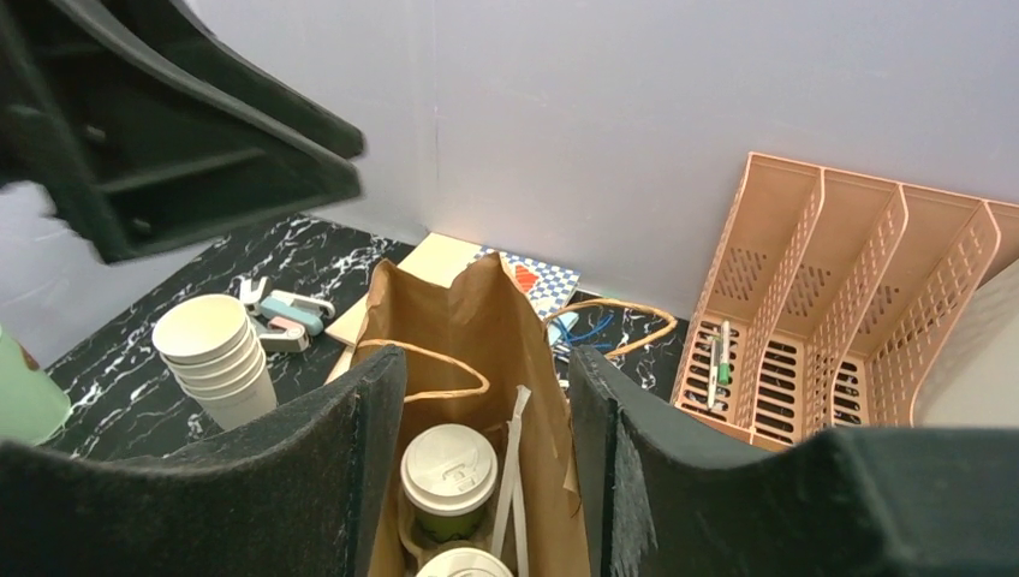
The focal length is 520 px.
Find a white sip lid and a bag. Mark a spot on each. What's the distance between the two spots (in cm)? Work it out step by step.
White sip lid: at (447, 465), depth ≈ 47.0 cm
Bag: at (469, 331), depth ≈ 43.1 cm
Offset in the image plane ≈ 12.7 cm
Depth offset = 47.0 − 43.1 = 3.9 cm
Straight-line distance = √(offset in the image plane² + depth offset²) = √(12.7² + 3.9²) = 13.3 cm
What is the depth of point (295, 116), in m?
0.24
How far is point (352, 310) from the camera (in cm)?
76.2
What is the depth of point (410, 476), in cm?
46.2
